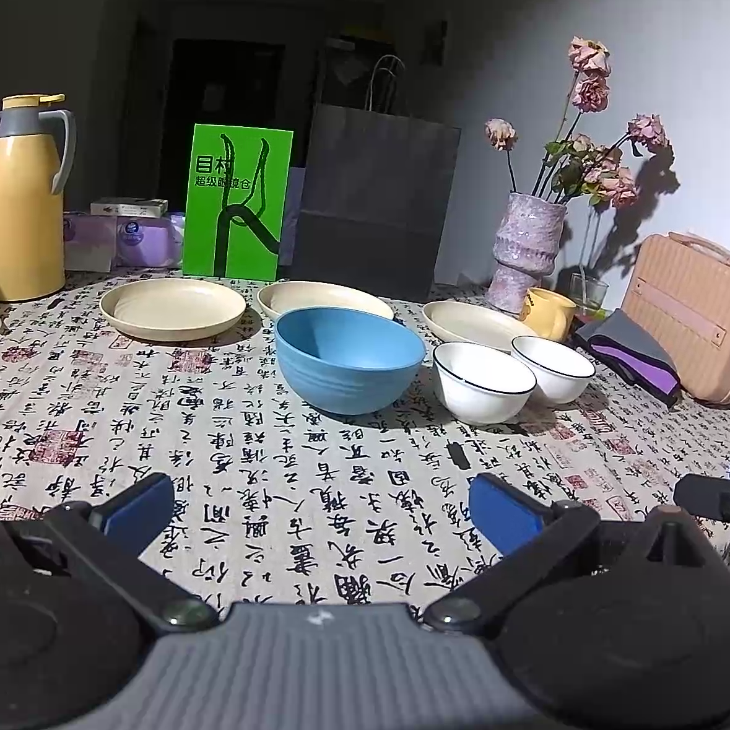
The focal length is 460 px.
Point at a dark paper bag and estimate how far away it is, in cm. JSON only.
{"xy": [378, 176], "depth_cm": 76.0}
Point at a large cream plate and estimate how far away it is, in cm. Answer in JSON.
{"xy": [165, 310], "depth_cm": 63.1}
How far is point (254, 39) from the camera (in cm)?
370.1
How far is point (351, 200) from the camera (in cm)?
77.9
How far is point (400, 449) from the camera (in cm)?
41.9
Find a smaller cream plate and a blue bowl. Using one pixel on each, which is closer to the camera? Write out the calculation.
Smaller cream plate: pixel (495, 327), depth ≈ 76.8 cm
Blue bowl: pixel (330, 374), depth ≈ 39.9 cm
Comparison: 39.9 < 76.8
Closer: blue bowl
